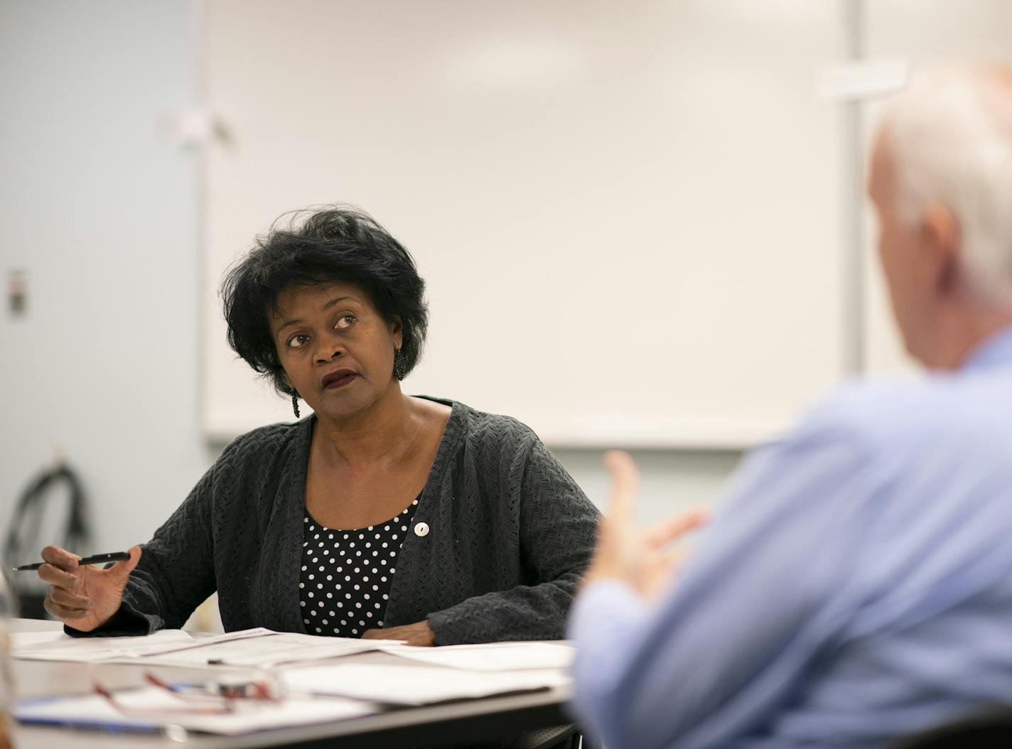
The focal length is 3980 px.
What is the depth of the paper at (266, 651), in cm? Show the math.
Edges: (141, 661), (394, 645)
True size ≈ 27.6 cm
Apparent size = √((394 − 141)² + (661 − 645)²) = 254 px
Distance from the camera = focal length × true size / apparent size = 3980 × 27.6 / 254 = 432.5 cm
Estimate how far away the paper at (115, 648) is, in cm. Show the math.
Edges: (14, 644), (195, 642)
True size ≈ 20.2 cm
Apparent size = √((195 − 14)² + (644 − 642)²) = 181 px
Distance from the camera = focal length × true size / apparent size = 3980 × 20.2 / 181 = 444.2 cm
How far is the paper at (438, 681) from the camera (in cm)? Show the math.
Edges: (278, 676), (560, 685)
True size ≈ 29.5 cm
Apparent size = √((560 − 278)² + (685 − 676)²) = 282 px
Distance from the camera = focal length × true size / apparent size = 3980 × 29.5 / 282 = 416.3 cm
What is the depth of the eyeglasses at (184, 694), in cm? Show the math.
Edges: (95, 694), (276, 694)
True size ≈ 18.5 cm
Apparent size = 276 − 95 = 181 px
Distance from the camera = focal length × true size / apparent size = 3980 × 18.5 / 181 = 406.8 cm
